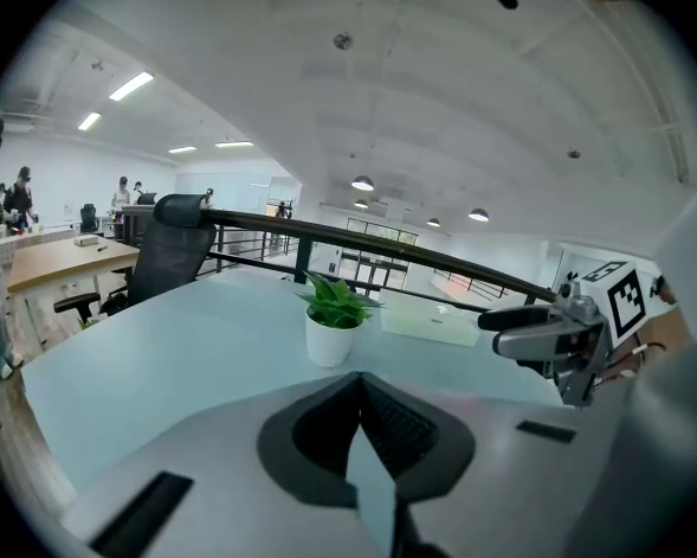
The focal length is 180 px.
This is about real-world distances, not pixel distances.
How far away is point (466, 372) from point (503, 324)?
251 mm

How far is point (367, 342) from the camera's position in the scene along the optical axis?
0.425 metres

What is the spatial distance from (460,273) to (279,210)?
17.292ft

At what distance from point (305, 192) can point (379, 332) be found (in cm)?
577.7

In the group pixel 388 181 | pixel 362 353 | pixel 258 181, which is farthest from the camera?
pixel 388 181

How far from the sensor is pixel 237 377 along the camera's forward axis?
9.35 inches

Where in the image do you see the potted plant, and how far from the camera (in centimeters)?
(329, 320), 31.5 centimeters

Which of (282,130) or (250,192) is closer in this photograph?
(282,130)

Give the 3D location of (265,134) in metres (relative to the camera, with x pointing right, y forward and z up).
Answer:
(-1.313, 2.245, 2.274)

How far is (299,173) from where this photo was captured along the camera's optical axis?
405.9cm

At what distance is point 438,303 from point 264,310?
0.641 m

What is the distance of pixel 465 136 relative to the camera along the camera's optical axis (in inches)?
103.12

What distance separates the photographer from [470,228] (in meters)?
5.486

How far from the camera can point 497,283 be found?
0.801m

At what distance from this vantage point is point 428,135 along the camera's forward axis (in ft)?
9.844

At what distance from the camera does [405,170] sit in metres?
4.595

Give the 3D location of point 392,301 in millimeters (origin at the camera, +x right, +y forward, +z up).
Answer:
(149, 592, -77)

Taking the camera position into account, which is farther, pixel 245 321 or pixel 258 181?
pixel 258 181
